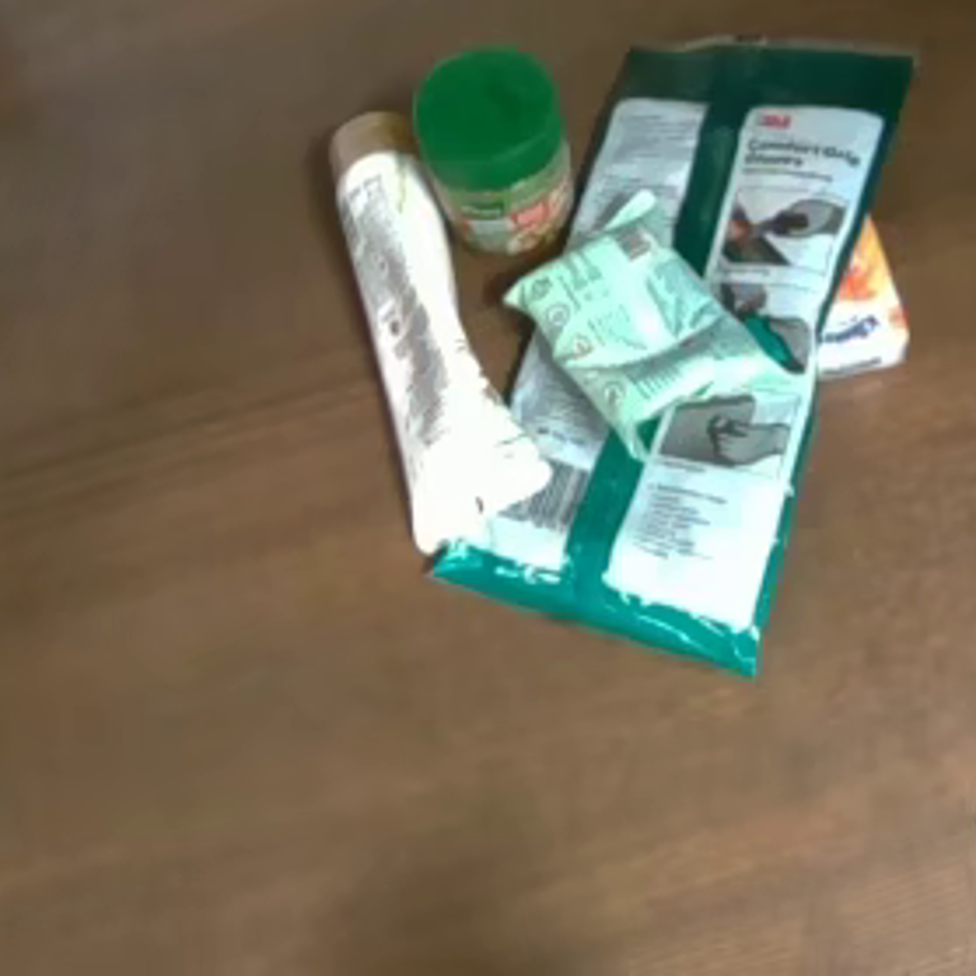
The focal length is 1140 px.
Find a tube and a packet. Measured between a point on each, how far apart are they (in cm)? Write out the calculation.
Tube: at (470, 456), depth ~ 48.8 cm
Packet: at (652, 348), depth ~ 48.9 cm
Offset in the image plane ~ 9.1 cm
Depth offset = 48.9 - 48.8 = 0.1 cm
Distance = sqrt(offset in the image plane**2 + depth offset**2) = sqrt(9.1**2 + 0.1**2) = 9.1 cm
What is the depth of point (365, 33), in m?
0.66
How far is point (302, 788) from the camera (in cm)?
47.7
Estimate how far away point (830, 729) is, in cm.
44.0
